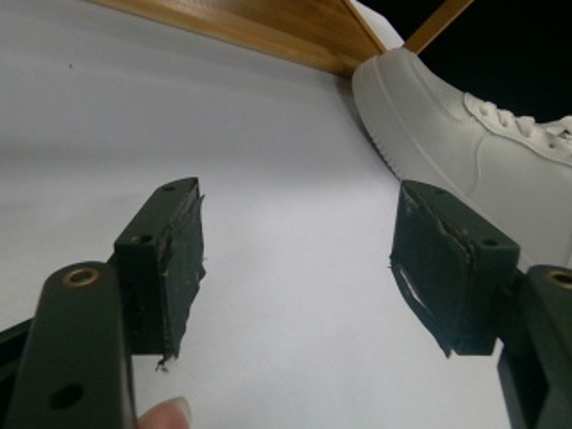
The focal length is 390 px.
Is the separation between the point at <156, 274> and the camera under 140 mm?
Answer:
Yes
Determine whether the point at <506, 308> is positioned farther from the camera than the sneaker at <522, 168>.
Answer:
No
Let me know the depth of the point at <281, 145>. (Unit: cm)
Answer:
Approximately 22.7 cm
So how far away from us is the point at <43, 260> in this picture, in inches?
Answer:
Approximately 4.4 in
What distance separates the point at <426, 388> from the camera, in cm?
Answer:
Approximately 18.8 cm
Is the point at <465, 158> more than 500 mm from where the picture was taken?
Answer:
No
